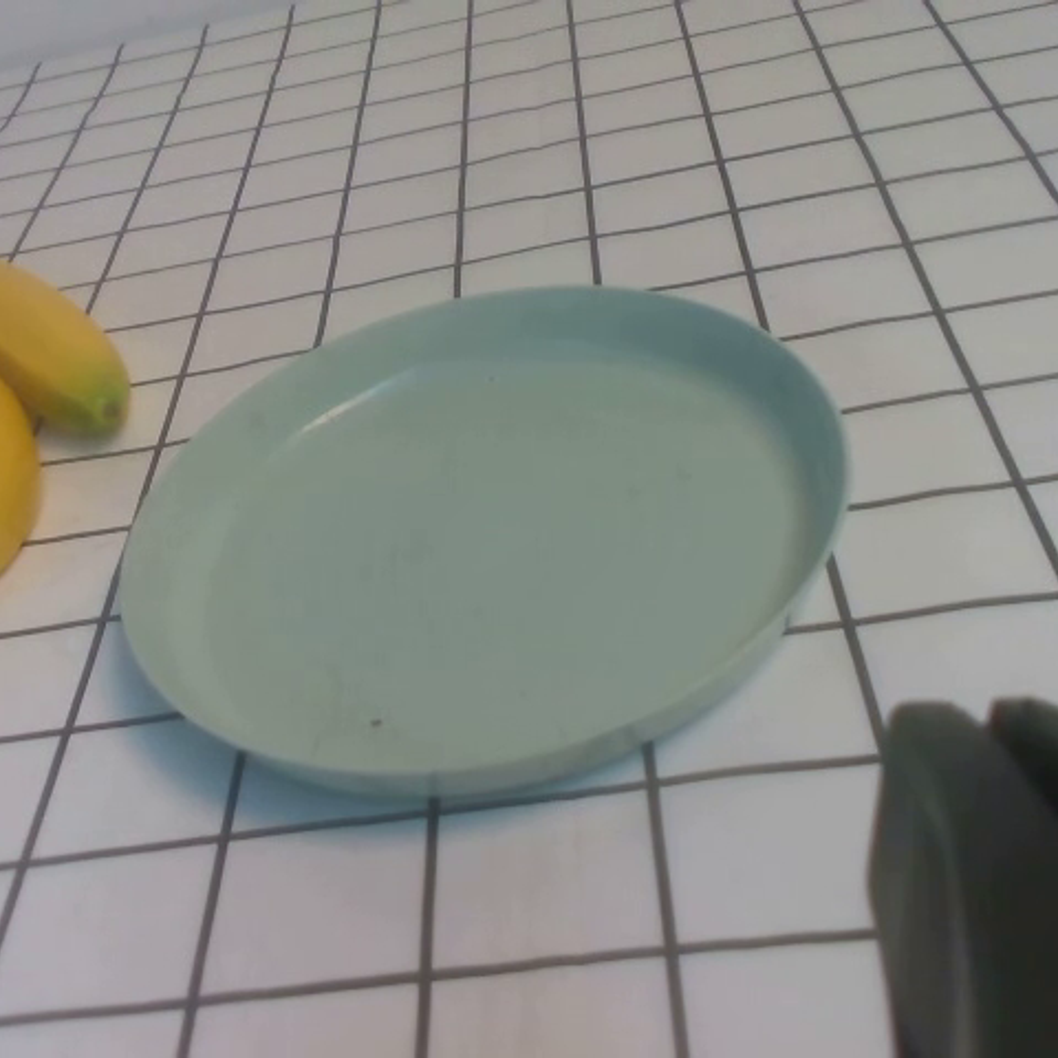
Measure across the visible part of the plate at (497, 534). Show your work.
Actual span ≈ 17.9 cm
Edges: (129, 633), (845, 454)
Apparent span = √((845 − 129)² + (633 − 454)²) = 738 px
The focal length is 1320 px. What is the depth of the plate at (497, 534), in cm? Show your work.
Depth = focal length × actual span ÷ apparent span = 1320 × 17.9 ÷ 738 = 32.0 cm
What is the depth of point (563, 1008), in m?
0.243
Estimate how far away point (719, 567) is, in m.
0.316
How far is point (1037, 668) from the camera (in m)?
0.279
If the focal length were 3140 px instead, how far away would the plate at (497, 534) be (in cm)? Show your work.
Depth = focal length × actual span ÷ apparent span = 3140 × 17.9 ÷ 738 = 76.2 cm
